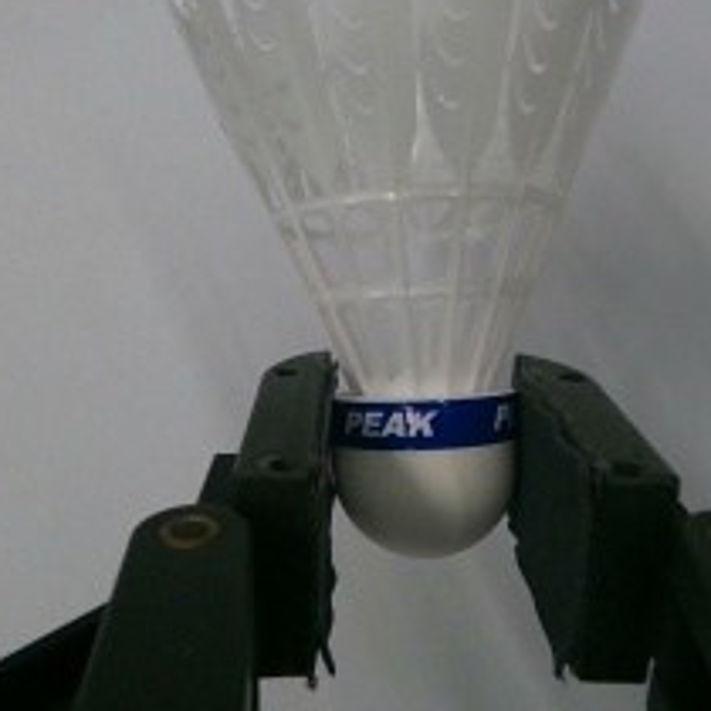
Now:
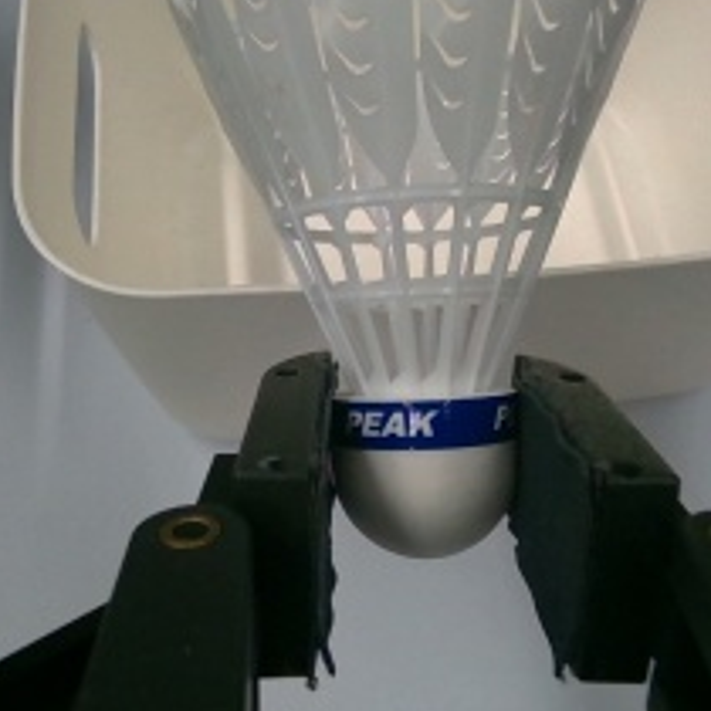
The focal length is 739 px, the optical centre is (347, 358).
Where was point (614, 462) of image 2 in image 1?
on the gripper
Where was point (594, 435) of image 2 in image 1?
on the gripper
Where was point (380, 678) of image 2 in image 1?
[112, 8]
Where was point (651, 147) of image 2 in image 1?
out of view
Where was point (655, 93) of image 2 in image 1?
out of view
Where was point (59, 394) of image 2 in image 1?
out of view
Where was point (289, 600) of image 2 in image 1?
on the gripper
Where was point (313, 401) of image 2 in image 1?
on the gripper
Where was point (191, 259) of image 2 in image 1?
out of view
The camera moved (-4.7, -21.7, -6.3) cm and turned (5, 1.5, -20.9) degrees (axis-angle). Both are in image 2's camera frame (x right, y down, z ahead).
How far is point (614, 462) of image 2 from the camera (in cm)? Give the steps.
Match in image 1: it moves with the camera, so can't triangulate
Estimated depth ≈ 7.4 cm
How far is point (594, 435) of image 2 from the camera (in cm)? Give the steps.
Match in image 1: it moves with the camera, so can't triangulate
Estimated depth ≈ 8.0 cm
